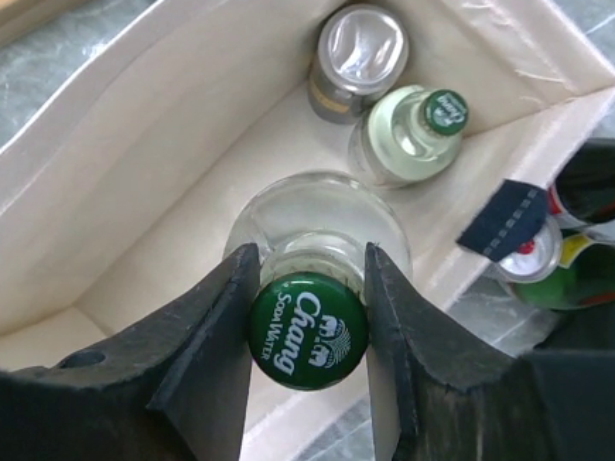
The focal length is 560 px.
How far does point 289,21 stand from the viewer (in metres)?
0.31

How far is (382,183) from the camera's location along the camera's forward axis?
1.396 ft

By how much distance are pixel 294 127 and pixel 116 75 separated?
246mm

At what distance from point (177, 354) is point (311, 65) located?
37.2 cm

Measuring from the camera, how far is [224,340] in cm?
8.6

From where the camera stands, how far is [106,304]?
17.90 inches

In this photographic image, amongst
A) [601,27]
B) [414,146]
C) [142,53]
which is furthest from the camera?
[601,27]

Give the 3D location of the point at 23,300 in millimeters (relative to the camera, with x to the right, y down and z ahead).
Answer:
(-169, 41, 339)

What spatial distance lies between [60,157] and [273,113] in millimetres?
245

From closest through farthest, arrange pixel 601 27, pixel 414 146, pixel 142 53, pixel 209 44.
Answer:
pixel 142 53, pixel 209 44, pixel 414 146, pixel 601 27

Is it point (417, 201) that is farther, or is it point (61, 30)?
point (61, 30)

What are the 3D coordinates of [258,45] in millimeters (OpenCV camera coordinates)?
(-28, -106, 312)

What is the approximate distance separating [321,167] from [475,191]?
188mm

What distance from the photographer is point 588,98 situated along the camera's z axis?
239 millimetres

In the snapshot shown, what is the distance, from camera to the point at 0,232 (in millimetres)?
250

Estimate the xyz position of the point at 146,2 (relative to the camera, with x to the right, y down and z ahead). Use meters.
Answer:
(-0.137, -0.194, 0.462)

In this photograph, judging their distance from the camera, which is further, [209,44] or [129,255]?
[129,255]

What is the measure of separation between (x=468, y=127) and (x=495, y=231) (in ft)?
0.52

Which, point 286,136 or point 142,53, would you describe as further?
point 286,136

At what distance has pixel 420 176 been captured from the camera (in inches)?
14.76

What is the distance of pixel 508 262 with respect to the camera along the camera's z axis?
1.166ft

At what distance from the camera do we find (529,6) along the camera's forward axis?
9.15 inches

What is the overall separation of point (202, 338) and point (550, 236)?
32.1 cm
